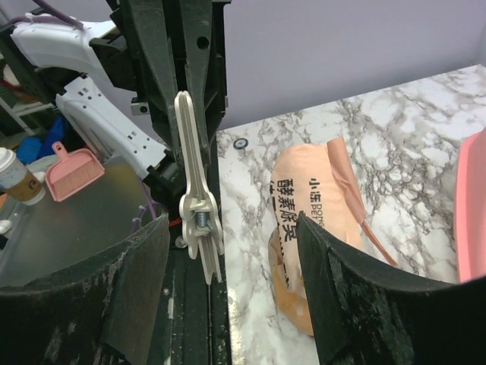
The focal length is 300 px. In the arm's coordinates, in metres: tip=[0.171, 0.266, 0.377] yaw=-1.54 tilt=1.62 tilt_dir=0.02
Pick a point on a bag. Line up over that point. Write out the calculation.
Bag: pixel (314, 182)
Spot straight below the gripper: below the image
Gap right in the image ≈ 0.066 m
Gap up in the image ≈ 0.182 m
Image right, in the arm's axes = (cos(yaw), sin(yaw)) = (cos(-1.54), sin(-1.54)) = (0.031, -1.000)
Image up, in the arm's axes = (-sin(yaw), cos(yaw)) = (1.000, 0.031)
Move = gap right × image right + gap up × image up = 0.066 × (0.031, -1.000) + 0.182 × (1.000, 0.031) = (0.184, -0.060) m
Target = tip + move = (0.171, 0.266) + (0.184, -0.060) = (0.355, 0.206) m
Length of the move = √(0.184² + (-0.060)²) = 0.194 m
Lined up before moving (within 0.02 m)? 0.194 ≥ 0.02, so no
